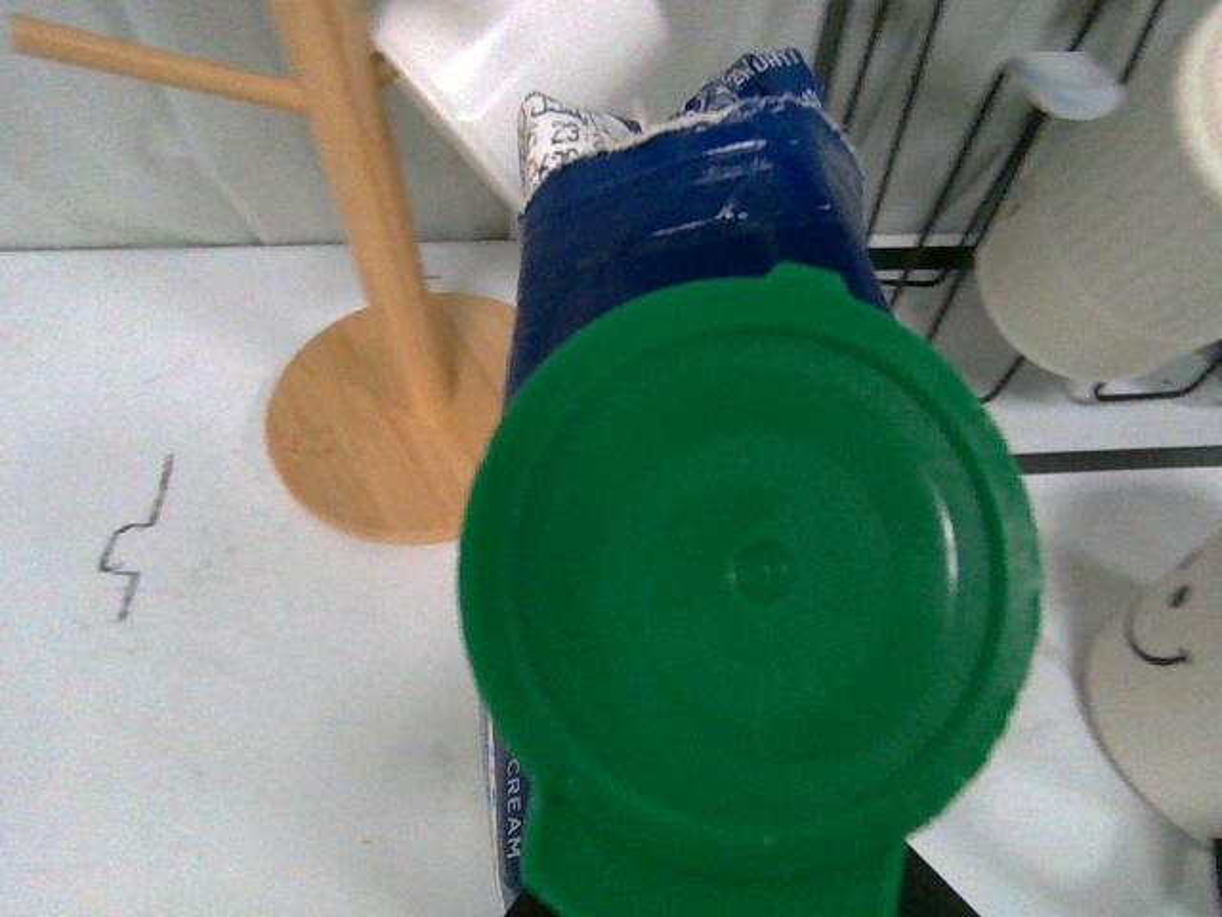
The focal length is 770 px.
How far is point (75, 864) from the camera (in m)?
0.215
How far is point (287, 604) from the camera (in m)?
0.265
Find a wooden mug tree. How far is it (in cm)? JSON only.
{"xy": [384, 411], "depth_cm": 29.8}
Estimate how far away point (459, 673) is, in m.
0.250
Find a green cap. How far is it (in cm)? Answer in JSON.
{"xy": [749, 577], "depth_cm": 6.0}
